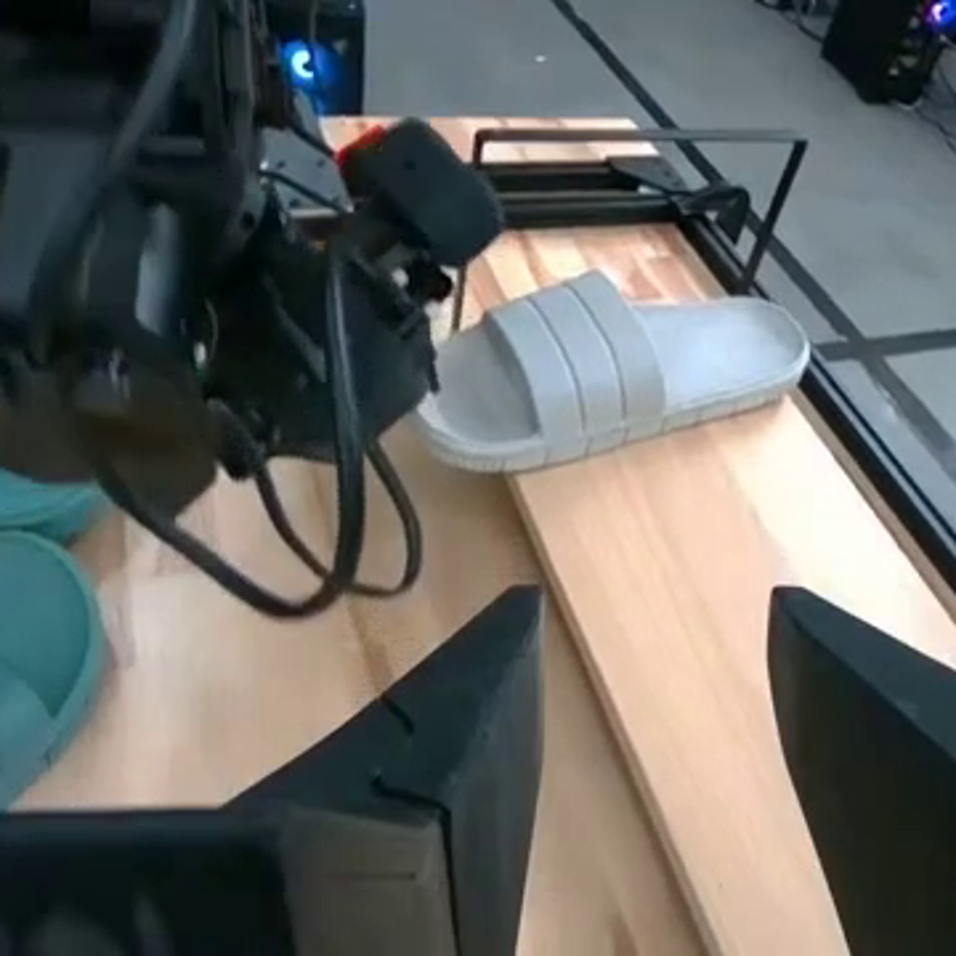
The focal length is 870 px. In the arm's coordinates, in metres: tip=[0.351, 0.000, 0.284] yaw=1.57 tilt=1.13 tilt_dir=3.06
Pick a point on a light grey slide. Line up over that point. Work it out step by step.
Light grey slide: at (601, 359)
Where the gripper would land: below the picture
Gap right in the picture ≈ 0.024 m
Gap up in the picture ≈ 0.290 m
Picture right, in the arm's axes = (cos(yaw), sin(yaw)) = (cos(1.57), sin(1.57)) = (0.001, 1.000)
Picture up, in the arm's axes = (-sin(yaw), cos(yaw)) = (-1.000, 0.001)
Move = gap right × picture right + gap up × picture up = 0.024 × (0.001, 1.000) + 0.290 × (-1.000, 0.001) = (-0.290, 0.024) m
Goal = tip + move = (0.351, 0.000) + (-0.290, 0.024) = (0.061, 0.024) m
Length of the move = √((-0.290)² + 0.024²) = 0.291 m
Already lined up (within 0.02 m)? 0.291 ≥ 0.02, so no
